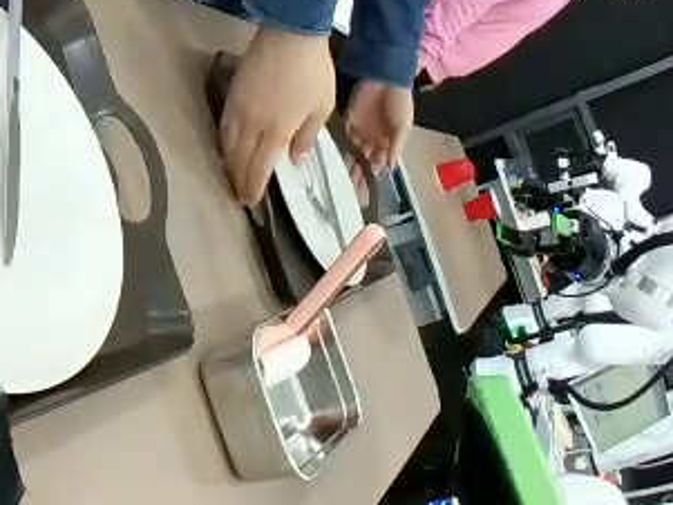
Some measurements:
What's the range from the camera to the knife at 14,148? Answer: Somewhere near 18.1 inches.
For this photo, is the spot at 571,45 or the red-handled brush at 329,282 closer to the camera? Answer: The red-handled brush at 329,282 is closest.
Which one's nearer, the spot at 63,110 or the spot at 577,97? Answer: The spot at 63,110 is nearer.
